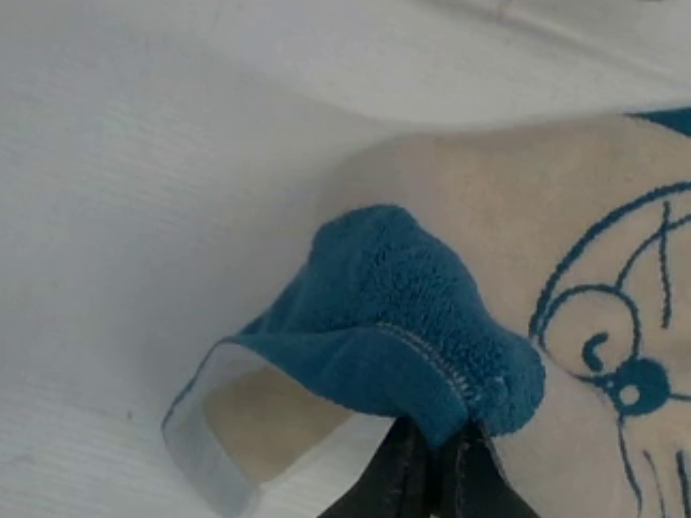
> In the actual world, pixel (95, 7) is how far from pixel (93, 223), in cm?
approx 8.8 cm
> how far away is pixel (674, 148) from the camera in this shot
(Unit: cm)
39.1 cm.
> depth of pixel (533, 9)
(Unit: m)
0.385 m or so.
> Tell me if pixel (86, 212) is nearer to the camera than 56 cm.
yep
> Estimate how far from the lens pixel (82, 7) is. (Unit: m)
Depth: 0.363 m.
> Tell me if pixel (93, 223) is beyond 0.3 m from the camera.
yep
